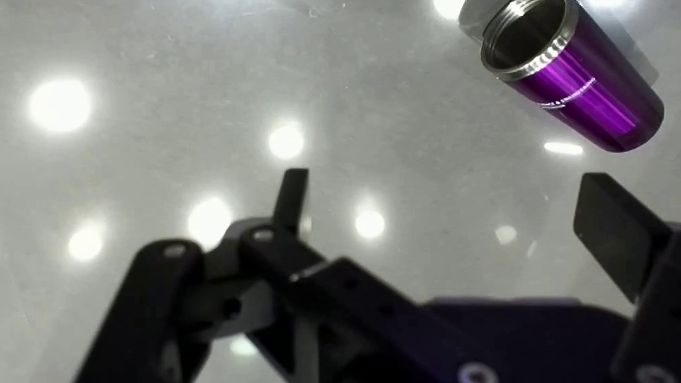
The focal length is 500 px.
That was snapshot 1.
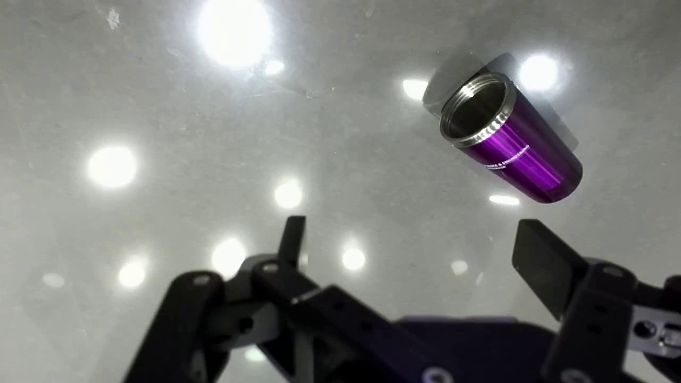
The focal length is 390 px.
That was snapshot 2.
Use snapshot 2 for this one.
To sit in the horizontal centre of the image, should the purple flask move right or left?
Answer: Left
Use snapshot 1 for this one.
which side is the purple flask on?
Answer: Right
